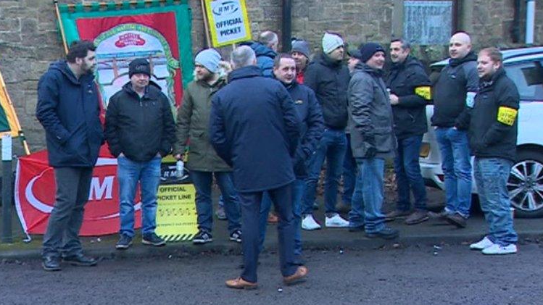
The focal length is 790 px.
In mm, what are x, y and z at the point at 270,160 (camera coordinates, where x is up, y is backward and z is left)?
(-63, -6248, 12)

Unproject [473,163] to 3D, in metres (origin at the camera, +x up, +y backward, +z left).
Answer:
(-0.12, -8.53, -2.16)

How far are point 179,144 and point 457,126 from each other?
9.37ft

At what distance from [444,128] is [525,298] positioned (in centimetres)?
260

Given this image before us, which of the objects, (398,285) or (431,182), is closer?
(398,285)

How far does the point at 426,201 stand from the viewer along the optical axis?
349 inches

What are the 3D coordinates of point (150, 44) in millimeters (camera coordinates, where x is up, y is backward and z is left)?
(1528, -11069, 1712)

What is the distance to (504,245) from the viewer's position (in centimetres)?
763

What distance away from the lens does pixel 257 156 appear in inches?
246

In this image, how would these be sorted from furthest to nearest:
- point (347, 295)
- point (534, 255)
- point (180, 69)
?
point (180, 69) > point (534, 255) > point (347, 295)

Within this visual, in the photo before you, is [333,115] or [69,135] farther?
[333,115]

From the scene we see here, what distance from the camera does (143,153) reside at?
7.38 m

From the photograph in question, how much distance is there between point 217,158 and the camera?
24.9 feet

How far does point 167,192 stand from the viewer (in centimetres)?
796

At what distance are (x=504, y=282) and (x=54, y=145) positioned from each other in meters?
4.02

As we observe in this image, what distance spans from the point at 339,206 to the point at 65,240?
3522 mm

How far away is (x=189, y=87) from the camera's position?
25.8 ft

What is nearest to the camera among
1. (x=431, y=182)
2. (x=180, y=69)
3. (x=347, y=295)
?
(x=347, y=295)

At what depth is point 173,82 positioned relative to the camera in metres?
11.3

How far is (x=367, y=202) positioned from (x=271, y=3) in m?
5.09

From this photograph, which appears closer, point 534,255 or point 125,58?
point 534,255

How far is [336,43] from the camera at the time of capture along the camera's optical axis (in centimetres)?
826

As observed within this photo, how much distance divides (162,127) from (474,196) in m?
4.11
